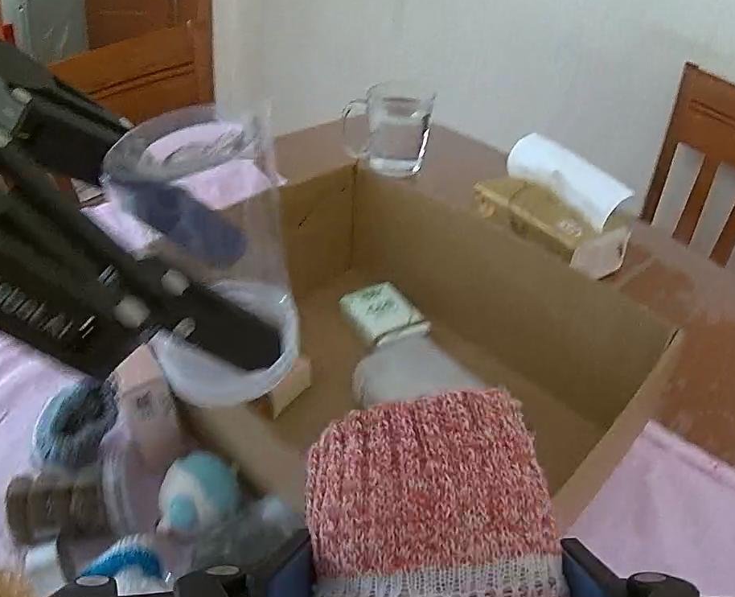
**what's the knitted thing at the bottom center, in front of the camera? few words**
red and white knitted fabric item

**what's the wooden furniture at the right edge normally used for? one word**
sitting

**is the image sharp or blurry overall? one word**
blurry

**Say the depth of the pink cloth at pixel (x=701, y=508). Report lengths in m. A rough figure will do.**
0.34

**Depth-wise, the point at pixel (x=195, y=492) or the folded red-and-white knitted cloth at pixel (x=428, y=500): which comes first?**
folded red-and-white knitted cloth

